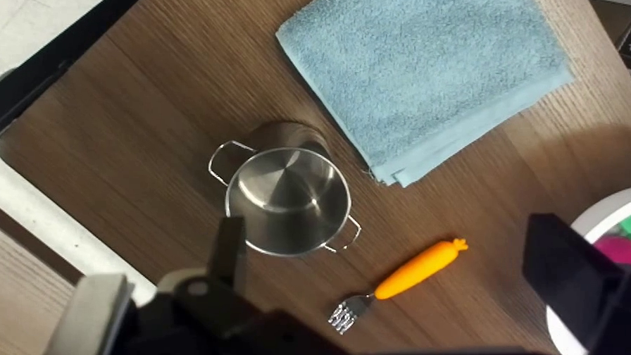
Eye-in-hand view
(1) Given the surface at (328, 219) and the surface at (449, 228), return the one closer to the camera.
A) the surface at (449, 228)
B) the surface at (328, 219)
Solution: B
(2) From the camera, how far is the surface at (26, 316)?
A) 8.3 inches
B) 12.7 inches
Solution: B
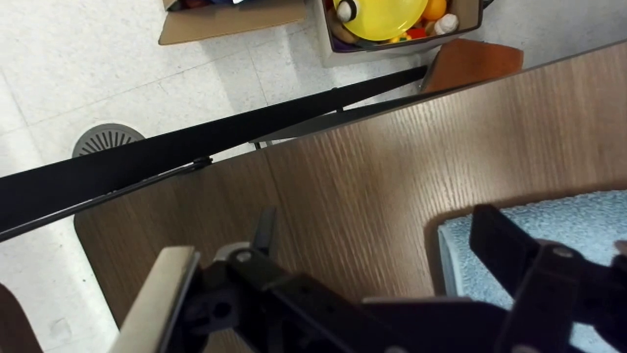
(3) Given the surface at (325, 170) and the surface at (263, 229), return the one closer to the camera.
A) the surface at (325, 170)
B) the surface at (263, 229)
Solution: B
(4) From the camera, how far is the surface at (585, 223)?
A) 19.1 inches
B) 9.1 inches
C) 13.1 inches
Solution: B
